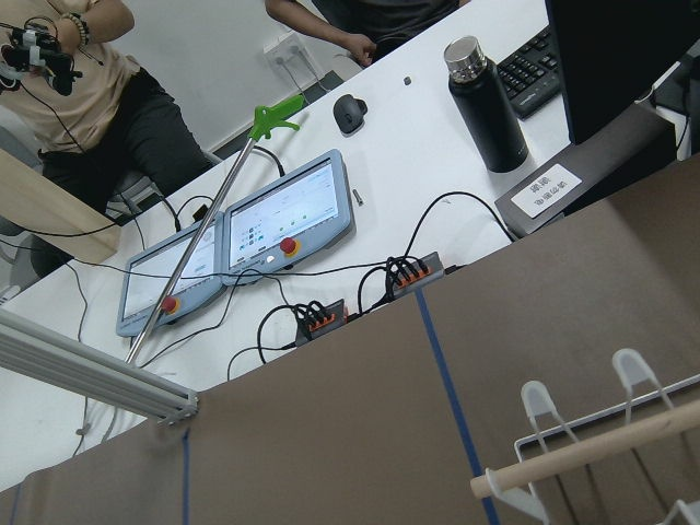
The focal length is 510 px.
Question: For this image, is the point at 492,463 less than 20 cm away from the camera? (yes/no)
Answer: No.

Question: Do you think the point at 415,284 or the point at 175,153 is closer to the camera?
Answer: The point at 415,284.

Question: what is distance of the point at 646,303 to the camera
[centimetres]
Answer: 51.4 cm.

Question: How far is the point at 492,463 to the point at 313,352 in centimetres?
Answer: 28.2 cm.

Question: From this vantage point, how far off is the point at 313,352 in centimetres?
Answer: 70.0 cm.

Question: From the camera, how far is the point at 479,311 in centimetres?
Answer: 60.4 cm.

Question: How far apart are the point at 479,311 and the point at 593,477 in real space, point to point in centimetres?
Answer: 21.0 cm.

